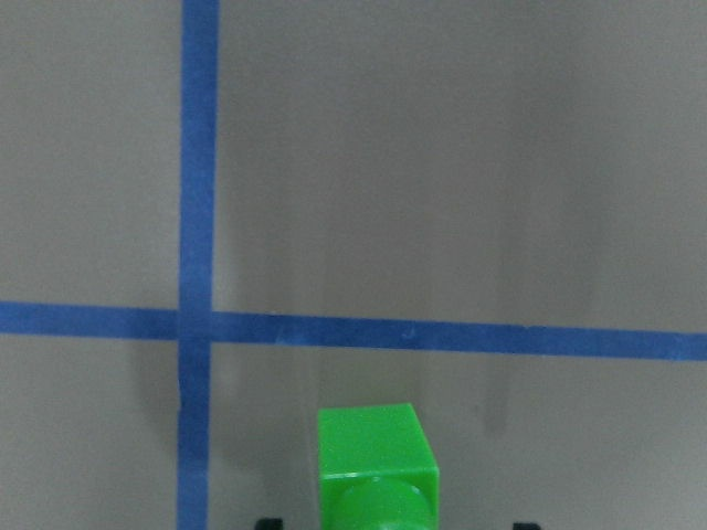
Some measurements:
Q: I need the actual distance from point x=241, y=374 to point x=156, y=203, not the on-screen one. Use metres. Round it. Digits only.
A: 0.06
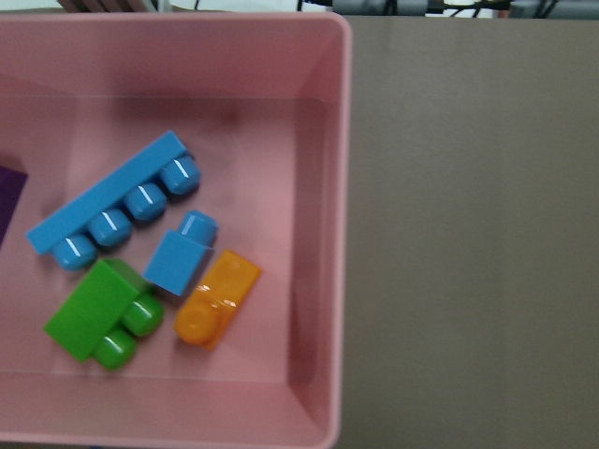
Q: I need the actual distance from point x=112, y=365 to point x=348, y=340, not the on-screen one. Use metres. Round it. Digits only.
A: 0.17
